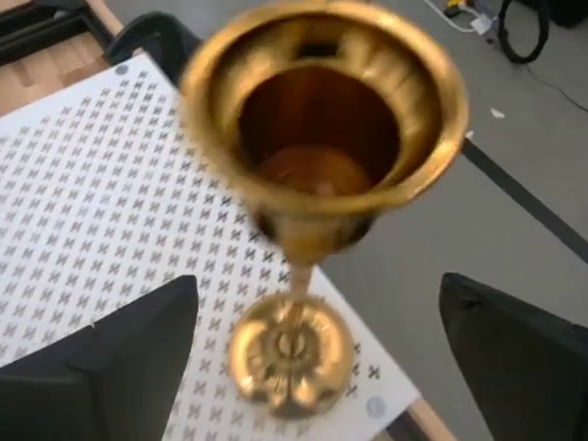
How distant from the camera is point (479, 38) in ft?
5.945

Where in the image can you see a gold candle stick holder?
(317, 147)

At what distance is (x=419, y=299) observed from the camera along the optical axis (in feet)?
4.096

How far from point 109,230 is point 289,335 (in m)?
0.136

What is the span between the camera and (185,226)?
254 millimetres

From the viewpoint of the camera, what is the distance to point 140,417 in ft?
0.242

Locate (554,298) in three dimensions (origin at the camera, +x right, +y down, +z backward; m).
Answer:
(0.818, 0.245, -1.263)

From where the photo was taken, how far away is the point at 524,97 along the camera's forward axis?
1.647m

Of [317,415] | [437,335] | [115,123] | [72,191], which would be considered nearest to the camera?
[317,415]

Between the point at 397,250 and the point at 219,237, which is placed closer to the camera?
the point at 219,237

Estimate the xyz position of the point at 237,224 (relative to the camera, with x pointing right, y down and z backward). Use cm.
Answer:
(-3.7, 0.3, -25.4)

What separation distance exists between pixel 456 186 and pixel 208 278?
53.90 inches

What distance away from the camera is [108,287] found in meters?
0.234

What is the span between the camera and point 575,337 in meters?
0.072

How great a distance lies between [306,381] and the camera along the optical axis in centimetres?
20.0

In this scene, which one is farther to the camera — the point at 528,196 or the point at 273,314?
the point at 528,196

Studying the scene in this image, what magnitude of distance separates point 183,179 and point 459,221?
1.282 m

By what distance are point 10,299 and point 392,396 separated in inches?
8.83
